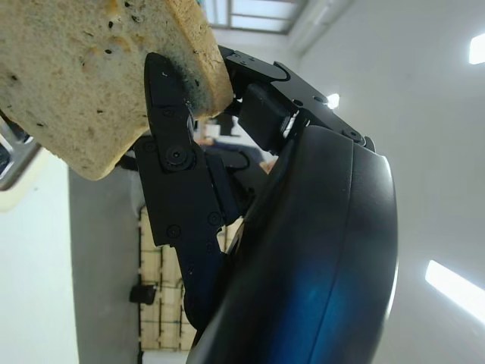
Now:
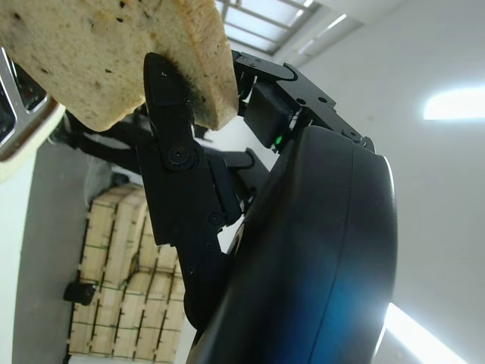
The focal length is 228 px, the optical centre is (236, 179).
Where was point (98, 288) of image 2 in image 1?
[158, 288]
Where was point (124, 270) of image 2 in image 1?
[178, 270]
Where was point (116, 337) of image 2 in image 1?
[181, 332]
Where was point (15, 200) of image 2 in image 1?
[55, 219]
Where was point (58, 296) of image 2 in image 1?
[124, 298]
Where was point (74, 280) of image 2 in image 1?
[137, 284]
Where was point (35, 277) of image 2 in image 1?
[102, 285]
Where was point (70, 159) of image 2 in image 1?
[113, 176]
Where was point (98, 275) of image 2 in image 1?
[157, 277]
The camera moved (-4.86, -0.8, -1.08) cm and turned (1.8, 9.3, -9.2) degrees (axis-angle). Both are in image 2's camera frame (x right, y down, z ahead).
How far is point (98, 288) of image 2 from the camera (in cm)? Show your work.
Same point in image 1: (158, 288)
Lens distortion: small
With the camera's turn undone = (158, 288) rotated by (-1.8, -9.3, 9.2) degrees = (93, 288)
Parallax in x = 93 − 98 = -5 px, too small to triangulate
Depth by eye ≈ 282.6 cm
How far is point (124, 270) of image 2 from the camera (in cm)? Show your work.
Same point in image 1: (178, 270)
Lens distortion: small
With the camera's turn undone = (178, 270) rotated by (-1.8, -9.3, 9.2) degrees = (120, 270)
Parallax in x = 120 − 124 = -4 px, too small to triangulate
Depth by eye ≈ 285.7 cm
